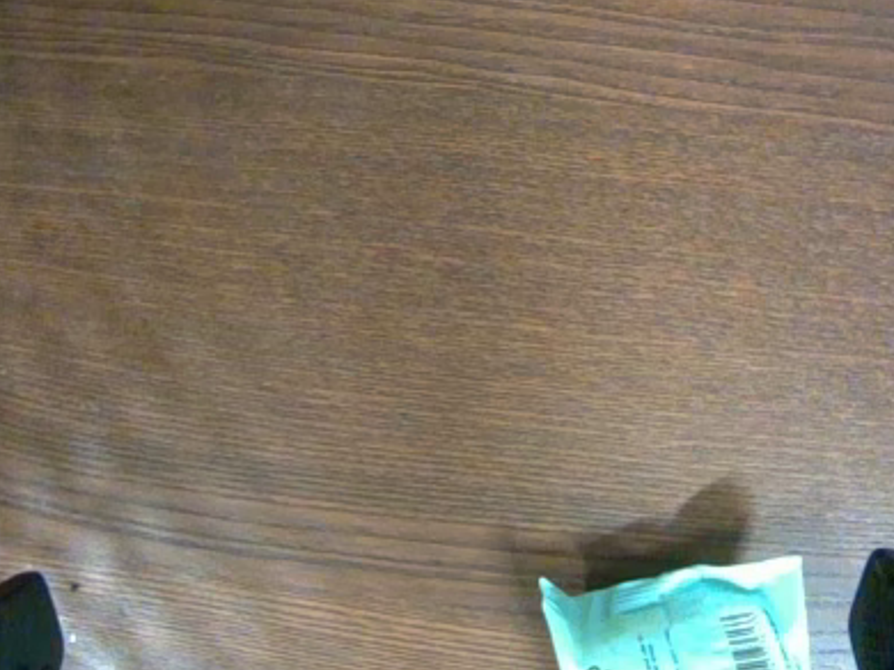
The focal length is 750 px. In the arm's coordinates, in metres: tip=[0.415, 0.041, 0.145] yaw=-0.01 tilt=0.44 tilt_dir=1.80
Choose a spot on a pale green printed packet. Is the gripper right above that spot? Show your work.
Pale green printed packet: at (681, 643)
Going straight down, the gripper lands at: (485, 439)
Error right in the picture ≈ 0.059 m
Error up in the picture ≈ -0.054 m
Picture right, in the arm's axes = (cos(yaw), sin(yaw)) = (cos(-0.01), sin(-0.01)) = (1.000, -0.010)
Picture up, in the arm's axes = (-sin(yaw), cos(yaw)) = (0.010, 1.000)
Move = error right · picture right + error up · picture up = 0.059 · (1.000, -0.010) + (-0.054) · (0.010, 1.000) = (0.058, -0.055) m
Target = tip + move = (0.415, 0.041) + (0.058, -0.055) = (0.473, -0.014) m
Distance to move = √(0.058² + (-0.055)²) = 0.080 m
Lined up (within 0.02 m)? 0.080 ≥ 0.02, so no
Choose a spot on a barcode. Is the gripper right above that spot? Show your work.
Barcode: at (739, 622)
Going straight down, the gripper lands at: (485, 439)
Error right in the picture ≈ 0.075 m
Error up in the picture ≈ -0.049 m
Picture right, in the arm's axes = (cos(yaw), sin(yaw)) = (cos(-0.01), sin(-0.01)) = (1.000, -0.010)
Picture up, in the arm's axes = (-sin(yaw), cos(yaw)) = (0.010, 1.000)
Move = error right · picture right + error up · picture up = 0.075 · (1.000, -0.010) + (-0.049) · (0.010, 1.000) = (0.075, -0.050) m
Target = tip + move = (0.415, 0.041) + (0.075, -0.050) = (0.490, -0.009) m
Distance to move = √(0.075² + (-0.050)²) = 0.090 m
Lined up (within 0.02 m)? 0.090 ≥ 0.02, so no
